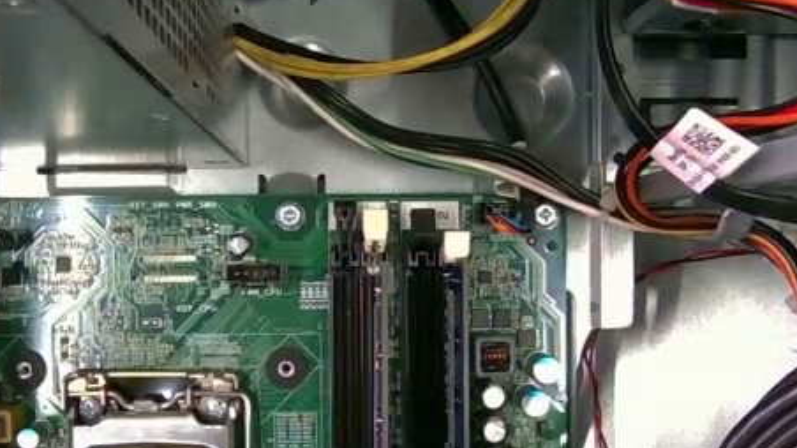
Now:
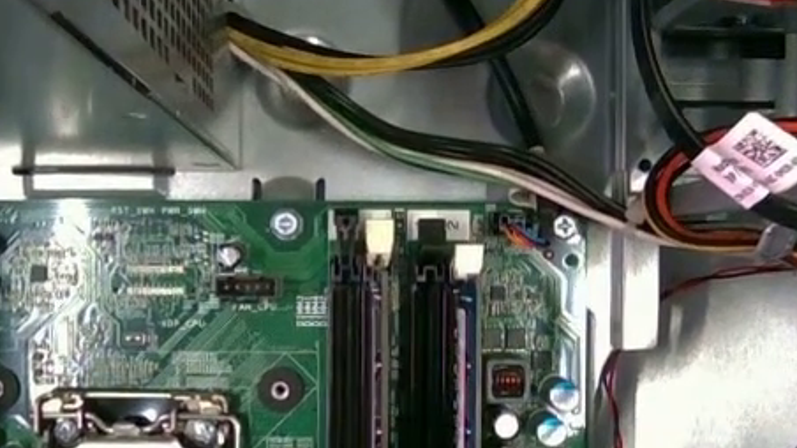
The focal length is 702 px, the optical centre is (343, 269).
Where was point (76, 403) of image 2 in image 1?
[99, 382]
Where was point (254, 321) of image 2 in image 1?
[262, 305]
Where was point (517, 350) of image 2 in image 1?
[503, 328]
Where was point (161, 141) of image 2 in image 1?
[173, 142]
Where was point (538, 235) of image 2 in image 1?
[521, 223]
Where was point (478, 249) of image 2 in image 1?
[465, 236]
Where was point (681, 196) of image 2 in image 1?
[648, 185]
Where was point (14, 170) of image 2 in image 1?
[39, 169]
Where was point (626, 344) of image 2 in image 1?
[604, 324]
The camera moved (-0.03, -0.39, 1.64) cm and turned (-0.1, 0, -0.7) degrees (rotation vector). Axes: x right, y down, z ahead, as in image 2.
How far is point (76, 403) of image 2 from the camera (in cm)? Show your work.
In image 1: (99, 382)
Lens distortion: small
With the camera's turn undone = (99, 382) rotated by (0.1, 0, 0.7) degrees = (98, 378)
Shift in y = 378 − 403 = -25 px
Pixels from centre = 378 − 269 = 109 px
Depth = (focal length × move down − pixels from centre × move ahead) / shift = (702 × (-0.39) − 109 × 1.64) / (-25) = (-273.78 − 178.76) / (-25) = -452.54 / (-25) = 18.1 cm
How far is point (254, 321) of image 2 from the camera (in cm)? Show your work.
In image 1: (262, 305)
Lens distortion: small
With the camera's turn undone = (262, 305) rotated by (0.1, 0, 0.7) degrees = (262, 303)
Shift in y = 303 − 321 = -18 px
Pixels from centre = 303 − 269 = 34 px
Depth = (focal length × move down − pixels from centre × move ahead) / shift = (702 × (-0.39) − 34 × 1.64) / (-18) = (-273.78 − 55.76) / (-18) = -329.54 / (-18) = 18.3 cm
